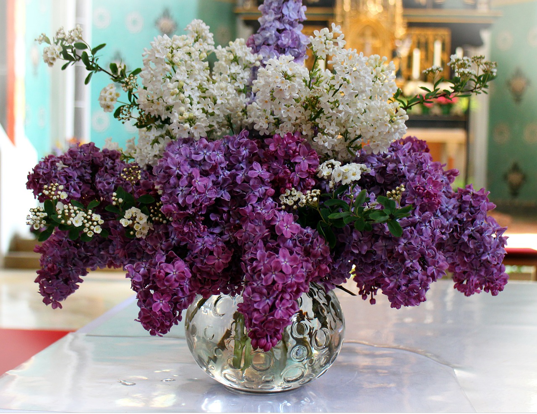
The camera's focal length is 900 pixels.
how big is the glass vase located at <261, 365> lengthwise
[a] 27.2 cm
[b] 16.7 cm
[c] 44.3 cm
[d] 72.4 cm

b

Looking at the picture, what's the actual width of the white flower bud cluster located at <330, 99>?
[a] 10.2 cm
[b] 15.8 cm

b

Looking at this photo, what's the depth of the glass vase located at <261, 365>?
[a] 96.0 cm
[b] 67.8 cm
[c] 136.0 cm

a

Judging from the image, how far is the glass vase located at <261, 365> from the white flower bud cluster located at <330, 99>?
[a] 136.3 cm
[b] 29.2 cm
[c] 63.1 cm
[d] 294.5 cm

b

